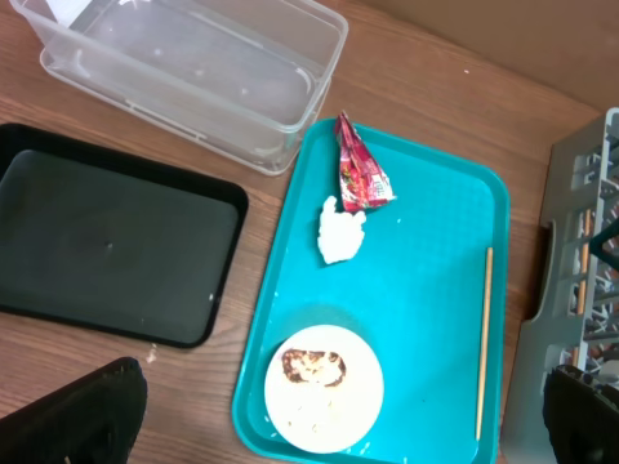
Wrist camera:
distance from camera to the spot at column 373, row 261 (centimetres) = 52.0
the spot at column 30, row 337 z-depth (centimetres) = 42.9
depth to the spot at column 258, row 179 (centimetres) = 52.9
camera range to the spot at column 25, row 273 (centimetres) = 44.7
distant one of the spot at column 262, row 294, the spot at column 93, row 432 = spot at column 262, row 294
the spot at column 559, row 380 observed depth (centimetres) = 8.6
